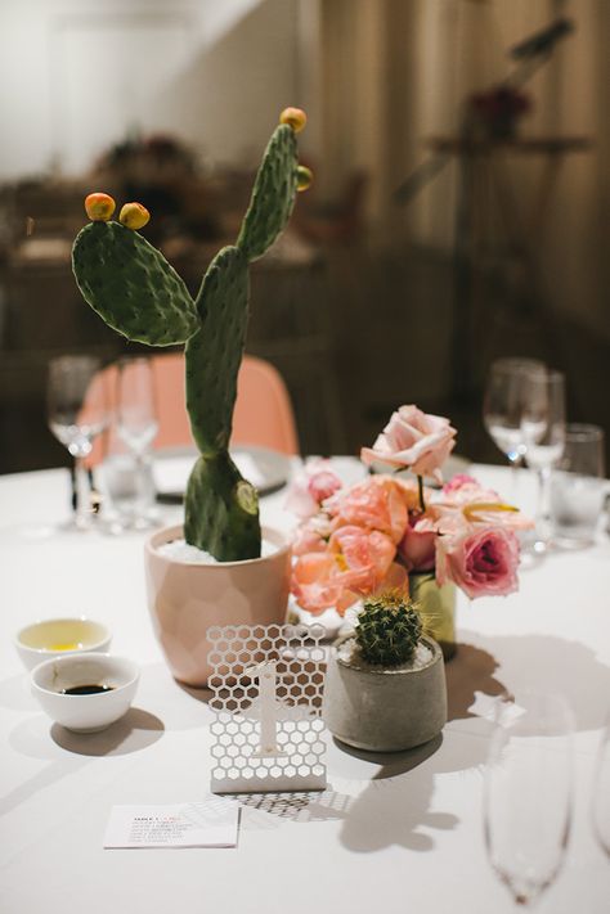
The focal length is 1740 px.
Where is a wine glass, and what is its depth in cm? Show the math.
Location: (543, 444)
Edge pixels: (539, 553), (546, 372)
Span in the image = √((546 − 539)² + (553 − 372)²) = 181 px
Real span ≈ 21.1 cm
Depth = focal length × real span ÷ span in the image = 1740 × 21.1 ÷ 181 = 202.8 cm
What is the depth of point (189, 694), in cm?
160.2
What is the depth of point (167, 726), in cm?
154.1
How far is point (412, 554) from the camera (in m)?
1.590
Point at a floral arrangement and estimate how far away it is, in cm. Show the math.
Location: (400, 522)
Edge pixels: (295, 535), (519, 512)
Span in the image = √((519 − 295)² + (535 − 512)²) = 225 px
Real span ≈ 20.2 cm
Depth = focal length × real span ÷ span in the image = 1740 × 20.2 ÷ 225 = 156.2 cm
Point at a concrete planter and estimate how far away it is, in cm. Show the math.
Location: (211, 599)
Edge pixels: (153, 626), (290, 562)
Span in the image = √((290 − 153)² + (626 − 562)²) = 151 px
Real span ≈ 13.7 cm
Depth = focal length × real span ÷ span in the image = 1740 × 13.7 ÷ 151 = 157.9 cm
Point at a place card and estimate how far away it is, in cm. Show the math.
Location: (174, 825)
Edge pixels: (106, 829), (237, 822)
Span in the image = √((237 − 106)² + (829 − 822)²) = 131 px
Real span ≈ 10.5 cm
Depth = focal length × real span ÷ span in the image = 1740 × 10.5 ÷ 131 = 139.5 cm
